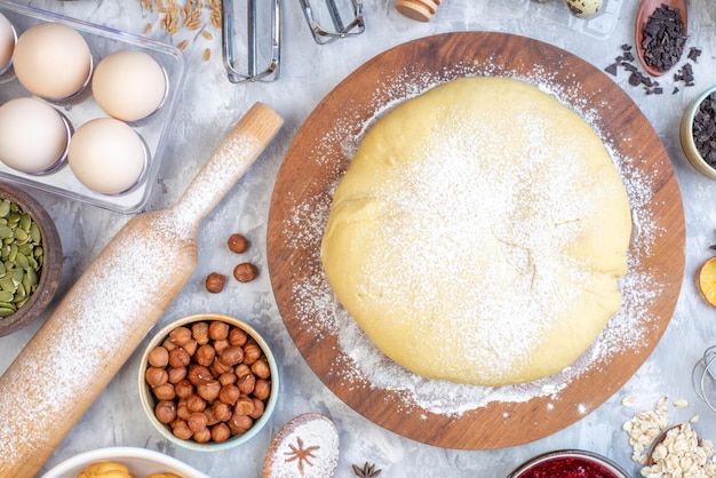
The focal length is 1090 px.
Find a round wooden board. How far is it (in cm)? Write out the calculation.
Pixel: (333, 159)
Opposite edges: (295, 138), (662, 331)
Apparent size = √((662 − 295)² + (331 − 138)²) = 415 px
True size ≈ 26.5 cm
Depth = focal length × true size / apparent size = 1090 × 26.5 / 415 = 69.6 cm
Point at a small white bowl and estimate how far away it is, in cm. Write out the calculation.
Pixel: (152, 400)
Opposite edges: (142, 358), (272, 412)
Apparent size = √((272 − 142)² + (412 − 358)²) = 141 px
True size ≈ 9.1 cm
Depth = focal length × true size / apparent size = 1090 × 9.1 / 141 = 70.3 cm
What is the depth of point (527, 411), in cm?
69.7
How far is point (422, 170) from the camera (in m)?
0.644
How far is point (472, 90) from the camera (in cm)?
65.1
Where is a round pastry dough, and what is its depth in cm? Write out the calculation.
Pixel: (479, 234)
Opposite edges: (461, 381), (500, 79)
Apparent size = √((500 − 461)² + (381 − 79)²) = 305 px
True size ≈ 18.0 cm
Depth = focal length × true size / apparent size = 1090 × 18.0 / 305 = 64.3 cm
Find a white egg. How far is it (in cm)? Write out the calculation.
Pixel: (52, 61)
Opposite edges: (17, 39), (87, 82)
Apparent size = √((87 − 17)² + (82 − 39)²) = 82 px
True size ≈ 5.2 cm
Depth = focal length × true size / apparent size = 1090 × 5.2 / 82 = 69.1 cm
